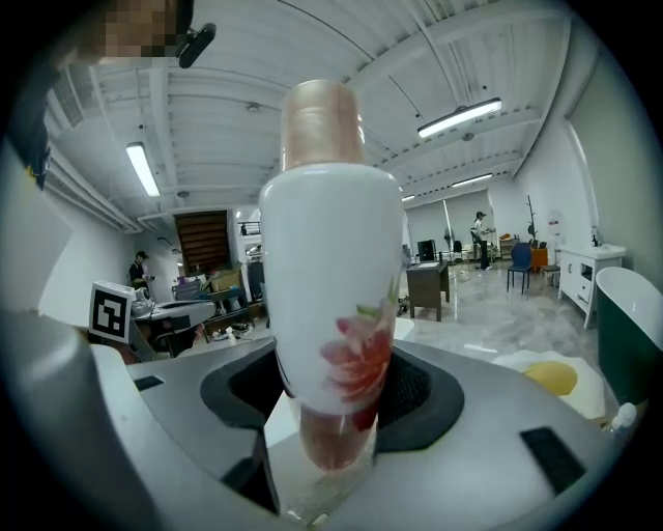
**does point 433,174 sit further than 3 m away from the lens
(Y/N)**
Y

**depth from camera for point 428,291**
Around 193.7 cm.

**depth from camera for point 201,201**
255.9 cm from the camera.

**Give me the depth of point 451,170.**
323.5 cm.

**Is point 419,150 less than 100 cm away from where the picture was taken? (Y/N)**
N

